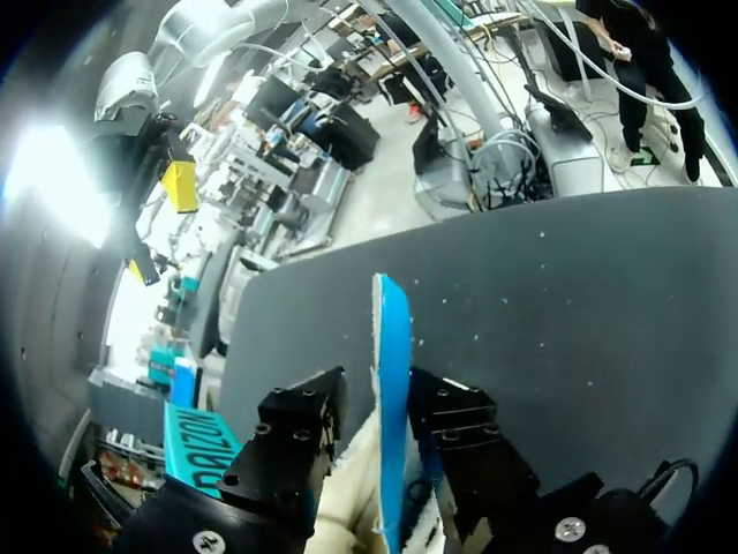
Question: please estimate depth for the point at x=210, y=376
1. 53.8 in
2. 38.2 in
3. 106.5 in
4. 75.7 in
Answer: 2.

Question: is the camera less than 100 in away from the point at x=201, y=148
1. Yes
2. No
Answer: 1.

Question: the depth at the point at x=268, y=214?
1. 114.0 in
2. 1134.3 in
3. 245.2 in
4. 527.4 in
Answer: 1.

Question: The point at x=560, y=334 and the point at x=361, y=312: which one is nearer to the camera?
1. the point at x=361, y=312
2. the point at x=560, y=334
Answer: 2.

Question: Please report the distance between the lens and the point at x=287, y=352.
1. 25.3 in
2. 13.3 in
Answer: 2.

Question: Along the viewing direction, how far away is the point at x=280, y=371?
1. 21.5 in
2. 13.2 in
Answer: 2.

